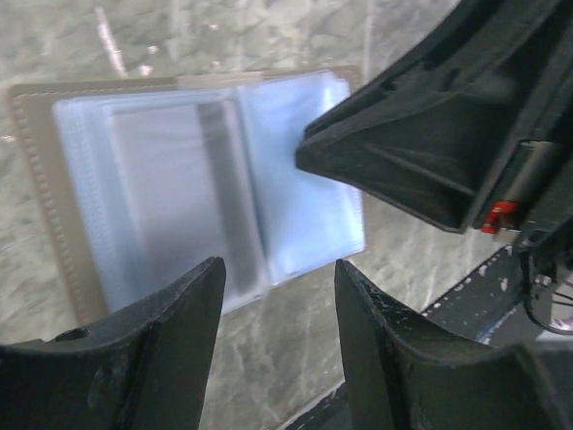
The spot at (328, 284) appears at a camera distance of 221 mm.
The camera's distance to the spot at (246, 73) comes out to 177 mm.
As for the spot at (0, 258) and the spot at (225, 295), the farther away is the spot at (225, 295).
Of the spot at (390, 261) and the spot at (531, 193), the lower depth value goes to the spot at (531, 193).
